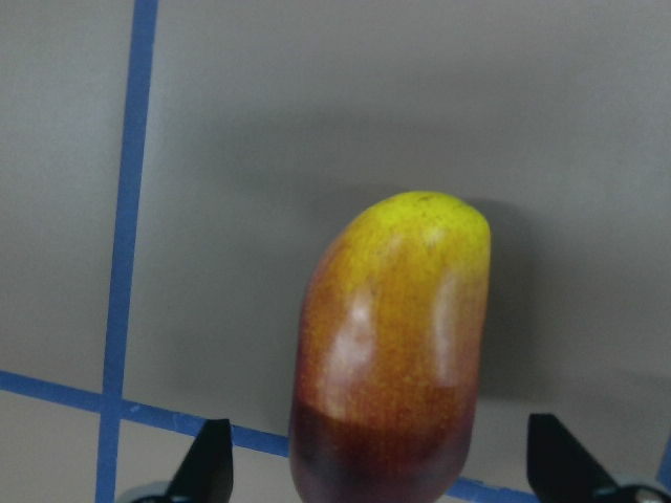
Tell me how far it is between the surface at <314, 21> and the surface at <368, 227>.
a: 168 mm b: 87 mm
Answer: b: 87 mm
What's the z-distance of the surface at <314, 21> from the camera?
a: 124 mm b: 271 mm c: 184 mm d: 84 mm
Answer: c: 184 mm
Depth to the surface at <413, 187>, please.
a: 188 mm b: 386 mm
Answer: a: 188 mm
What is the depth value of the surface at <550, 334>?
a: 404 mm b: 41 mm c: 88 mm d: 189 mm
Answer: d: 189 mm
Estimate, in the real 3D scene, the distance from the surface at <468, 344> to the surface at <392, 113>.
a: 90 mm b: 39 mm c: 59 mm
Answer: a: 90 mm
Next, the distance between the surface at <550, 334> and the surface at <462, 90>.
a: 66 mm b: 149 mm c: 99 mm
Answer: c: 99 mm
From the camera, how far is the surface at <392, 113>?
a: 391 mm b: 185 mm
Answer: b: 185 mm
